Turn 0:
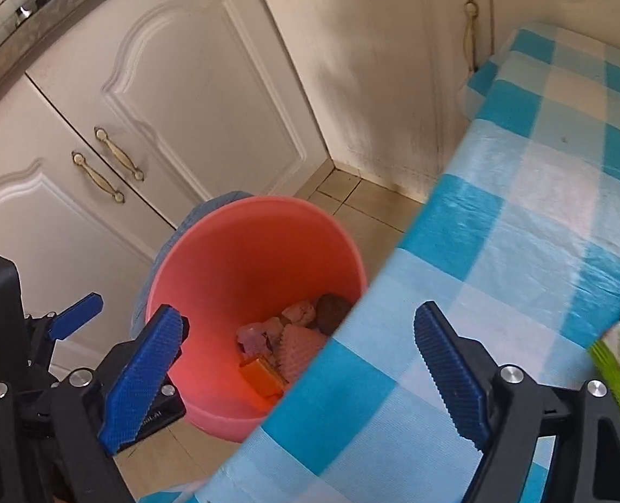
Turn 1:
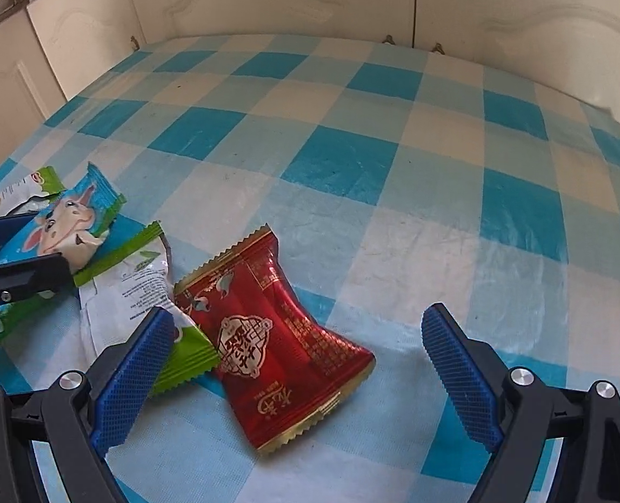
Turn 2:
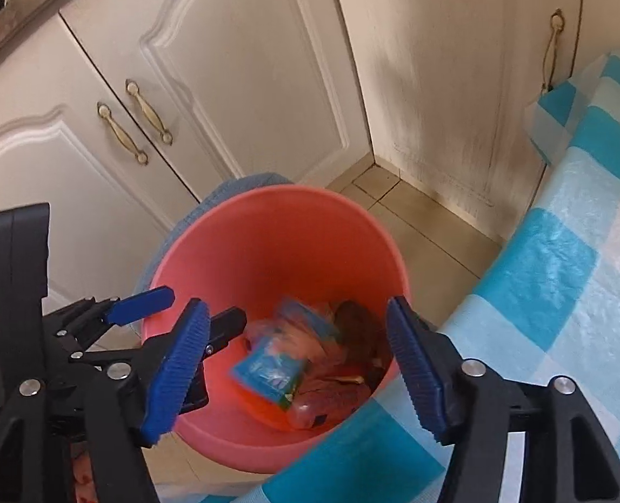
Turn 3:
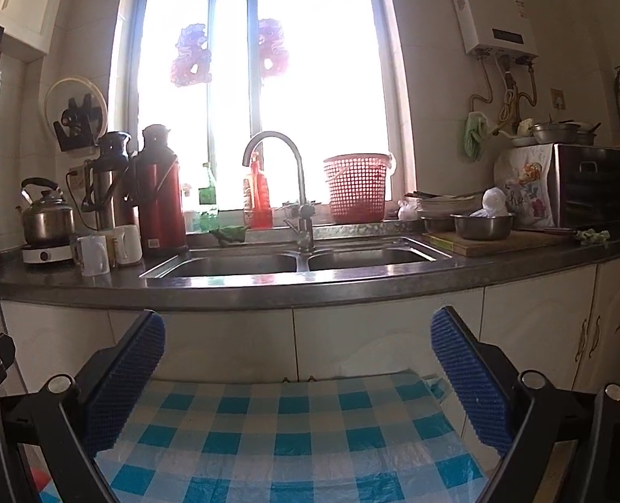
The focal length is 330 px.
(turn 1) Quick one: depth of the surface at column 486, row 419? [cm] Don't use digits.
seven centimetres

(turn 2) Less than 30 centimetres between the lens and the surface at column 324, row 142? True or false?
false

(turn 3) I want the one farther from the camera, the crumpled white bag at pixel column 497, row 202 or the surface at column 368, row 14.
the surface at column 368, row 14

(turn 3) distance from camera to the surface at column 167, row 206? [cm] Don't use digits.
ninety-six centimetres

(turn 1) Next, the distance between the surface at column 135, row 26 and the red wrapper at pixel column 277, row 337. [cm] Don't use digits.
fifty-three centimetres

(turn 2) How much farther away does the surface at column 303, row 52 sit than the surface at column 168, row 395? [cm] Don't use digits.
forty-four centimetres

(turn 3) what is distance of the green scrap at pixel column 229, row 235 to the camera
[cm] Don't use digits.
one hundred ten centimetres

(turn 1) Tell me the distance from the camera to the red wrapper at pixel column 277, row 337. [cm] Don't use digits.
eleven centimetres

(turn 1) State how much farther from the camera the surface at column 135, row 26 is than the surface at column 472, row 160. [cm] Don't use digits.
twenty centimetres

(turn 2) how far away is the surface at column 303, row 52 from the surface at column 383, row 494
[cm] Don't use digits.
sixty-two centimetres

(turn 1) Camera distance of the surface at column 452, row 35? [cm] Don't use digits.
twenty-six centimetres

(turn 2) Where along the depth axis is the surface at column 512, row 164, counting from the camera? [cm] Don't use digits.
forty-six centimetres

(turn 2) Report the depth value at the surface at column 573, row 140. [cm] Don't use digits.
fourteen centimetres

